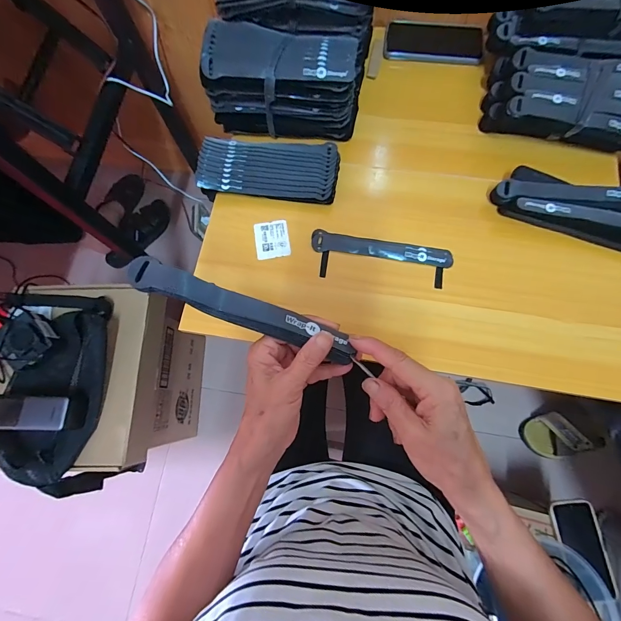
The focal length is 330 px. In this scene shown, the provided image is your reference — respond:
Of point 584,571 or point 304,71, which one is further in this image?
point 584,571

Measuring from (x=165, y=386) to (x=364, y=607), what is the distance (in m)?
0.615

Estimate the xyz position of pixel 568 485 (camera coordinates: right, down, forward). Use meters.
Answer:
(0.631, 0.428, 0.795)

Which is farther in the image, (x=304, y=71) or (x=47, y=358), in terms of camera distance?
(x=47, y=358)

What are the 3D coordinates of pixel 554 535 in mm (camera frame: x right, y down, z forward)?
(474, 438, 633)

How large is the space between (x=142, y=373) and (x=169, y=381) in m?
0.161

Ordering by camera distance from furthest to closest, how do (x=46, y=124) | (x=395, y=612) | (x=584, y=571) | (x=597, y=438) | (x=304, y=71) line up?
1. (x=597, y=438)
2. (x=584, y=571)
3. (x=46, y=124)
4. (x=304, y=71)
5. (x=395, y=612)

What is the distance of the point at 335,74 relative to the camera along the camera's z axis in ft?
1.377

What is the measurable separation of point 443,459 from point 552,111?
0.490 meters

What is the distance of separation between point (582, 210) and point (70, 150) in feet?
2.513

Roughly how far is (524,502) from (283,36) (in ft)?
3.615

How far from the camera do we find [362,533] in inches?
12.42

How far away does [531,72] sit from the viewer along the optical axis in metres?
0.449

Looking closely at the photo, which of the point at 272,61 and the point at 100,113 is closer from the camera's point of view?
the point at 272,61

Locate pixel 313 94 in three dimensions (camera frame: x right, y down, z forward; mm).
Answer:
(4, -292, 440)

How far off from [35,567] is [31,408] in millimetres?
971

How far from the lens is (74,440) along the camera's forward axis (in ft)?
1.792

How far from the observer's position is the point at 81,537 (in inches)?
45.00

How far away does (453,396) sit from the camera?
0.785 ft

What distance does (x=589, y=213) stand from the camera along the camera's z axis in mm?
432

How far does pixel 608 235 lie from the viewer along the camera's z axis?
44.2 centimetres

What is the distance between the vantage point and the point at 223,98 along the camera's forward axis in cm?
47.2

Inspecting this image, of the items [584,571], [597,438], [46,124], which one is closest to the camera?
[46,124]
